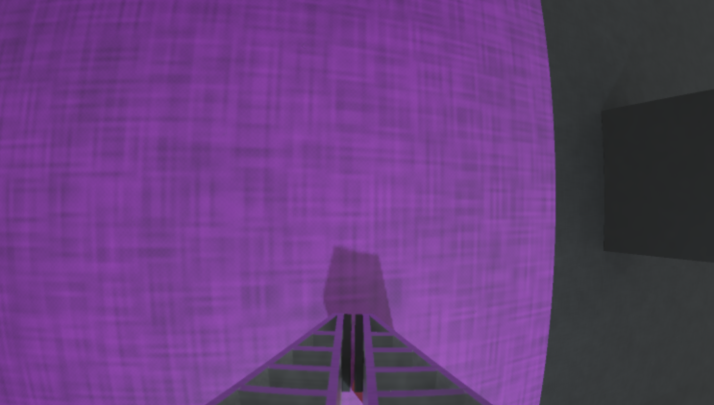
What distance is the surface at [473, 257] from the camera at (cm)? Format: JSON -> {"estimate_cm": 25.4}
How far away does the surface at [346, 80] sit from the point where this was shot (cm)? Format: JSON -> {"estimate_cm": 22.6}
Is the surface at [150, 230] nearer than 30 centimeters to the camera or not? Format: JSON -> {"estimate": true}
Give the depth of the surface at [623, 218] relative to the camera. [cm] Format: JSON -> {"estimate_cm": 119.4}
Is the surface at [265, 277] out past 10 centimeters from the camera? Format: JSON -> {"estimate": true}
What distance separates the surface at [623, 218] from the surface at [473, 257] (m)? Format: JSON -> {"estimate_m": 1.269}
